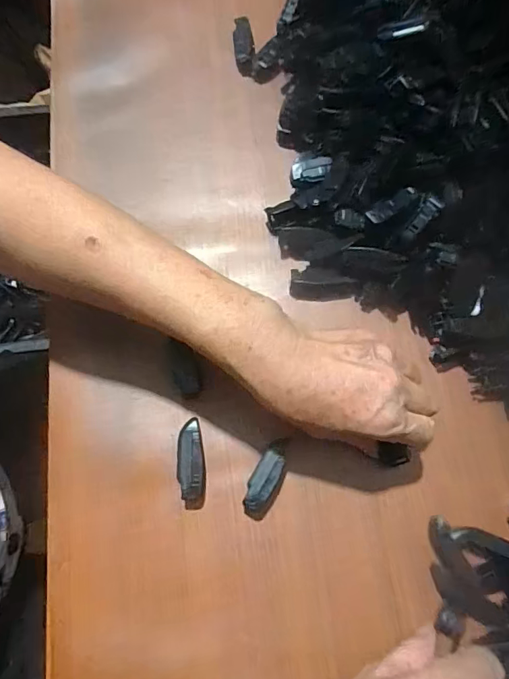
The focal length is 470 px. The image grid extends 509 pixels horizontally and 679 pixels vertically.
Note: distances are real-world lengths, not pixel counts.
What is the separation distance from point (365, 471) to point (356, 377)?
10.1cm

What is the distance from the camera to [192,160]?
41.7cm

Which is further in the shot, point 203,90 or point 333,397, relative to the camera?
point 203,90

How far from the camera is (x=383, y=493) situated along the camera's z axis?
338mm

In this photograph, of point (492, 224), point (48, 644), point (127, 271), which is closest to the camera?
point (127, 271)

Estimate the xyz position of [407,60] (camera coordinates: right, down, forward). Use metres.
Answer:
(0.122, -0.222, 0.371)

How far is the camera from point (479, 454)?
13.92 inches

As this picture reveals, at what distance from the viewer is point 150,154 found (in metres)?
0.419

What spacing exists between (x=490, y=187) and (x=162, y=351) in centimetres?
27.5

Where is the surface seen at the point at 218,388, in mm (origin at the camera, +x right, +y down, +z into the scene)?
(-27, 36, 344)

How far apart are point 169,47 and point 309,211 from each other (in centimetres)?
24.3

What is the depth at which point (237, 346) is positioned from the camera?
267 mm

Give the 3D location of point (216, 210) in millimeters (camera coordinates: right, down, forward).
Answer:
(-33, -111, 401)

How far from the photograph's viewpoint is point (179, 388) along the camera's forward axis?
1.158ft

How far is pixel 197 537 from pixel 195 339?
0.150m

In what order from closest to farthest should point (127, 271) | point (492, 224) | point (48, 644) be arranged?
point (127, 271) < point (48, 644) < point (492, 224)

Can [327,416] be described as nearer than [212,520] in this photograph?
Yes

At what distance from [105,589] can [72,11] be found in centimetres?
52.0

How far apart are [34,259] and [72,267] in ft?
0.072

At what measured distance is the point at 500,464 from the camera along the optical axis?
13.75 inches

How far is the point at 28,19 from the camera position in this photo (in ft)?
2.921

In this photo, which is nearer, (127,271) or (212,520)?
(127,271)

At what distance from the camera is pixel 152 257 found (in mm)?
270
